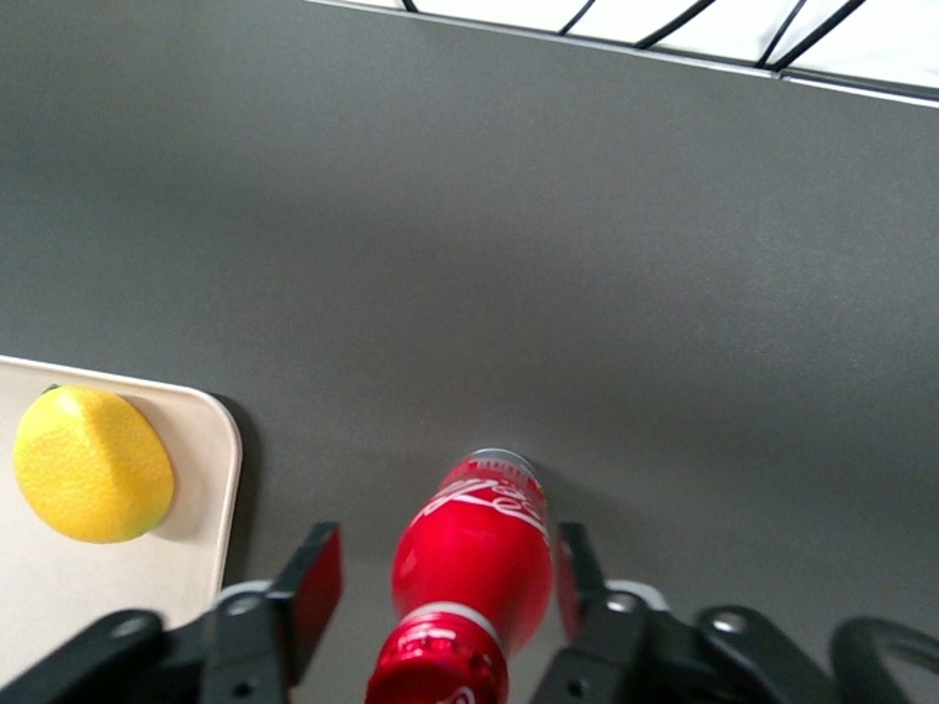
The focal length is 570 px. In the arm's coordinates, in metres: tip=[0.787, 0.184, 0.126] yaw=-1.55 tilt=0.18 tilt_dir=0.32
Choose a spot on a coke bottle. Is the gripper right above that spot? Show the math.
Coke bottle: at (477, 550)
Spot straight below the gripper: (441, 546)
Gap right in the picture ≈ 0.010 m
Gap up in the picture ≈ -0.001 m
Picture right, in the arm's axes = (cos(yaw), sin(yaw)) = (cos(-1.55), sin(-1.55)) = (0.021, -1.000)
Picture up, in the arm's axes = (-sin(yaw), cos(yaw)) = (1.000, 0.021)
Move = gap right × picture right + gap up × picture up = 0.010 × (0.021, -1.000) + (-0.001) × (1.000, 0.021) = (-0.001, -0.010) m
Target = tip + move = (0.787, 0.184) + (-0.001, -0.010) = (0.786, 0.174) m
Length of the move = √((-0.001)² + (-0.010)²) = 0.010 m
Lined up (within 0.02 m)? 0.010 < 0.02, so yes
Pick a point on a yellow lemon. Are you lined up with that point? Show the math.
Yellow lemon: at (93, 464)
Spot straight below the gripper: (441, 546)
Gap right in the picture ≈ -0.172 m
Gap up in the picture ≈ 0.011 m
Picture right, in the arm's axes = (cos(yaw), sin(yaw)) = (cos(-1.55), sin(-1.55)) = (0.021, -1.000)
Picture up, in the arm's axes = (-sin(yaw), cos(yaw)) = (1.000, 0.021)
Move = gap right × picture right + gap up × picture up = -0.172 × (0.021, -1.000) + 0.011 × (1.000, 0.021) = (0.007, 0.172) m
Target = tip + move = (0.787, 0.184) + (0.007, 0.172) = (0.794, 0.356) m
Length of the move = √(0.007² + 0.172²) = 0.172 m
Lined up (within 0.02 m)? 0.172 ≥ 0.02, so no
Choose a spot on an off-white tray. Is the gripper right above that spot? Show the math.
Off-white tray: at (59, 602)
Spot straight below the gripper: (441, 546)
Gap right in the picture ≈ -0.227 m
Gap up in the picture ≈ -0.069 m
Picture right, in the arm's axes = (cos(yaw), sin(yaw)) = (cos(-1.55), sin(-1.55)) = (0.021, -1.000)
Picture up, in the arm's axes = (-sin(yaw), cos(yaw)) = (1.000, 0.021)
Move = gap right × picture right + gap up × picture up = -0.227 × (0.021, -1.000) + (-0.069) × (1.000, 0.021) = (-0.074, 0.226) m
Target = tip + move = (0.787, 0.184) + (-0.074, 0.226) = (0.713, 0.410) m
Length of the move = √((-0.074)² + 0.226²) = 0.238 m
Lined up (within 0.02 m)? 0.238 ≥ 0.02, so no
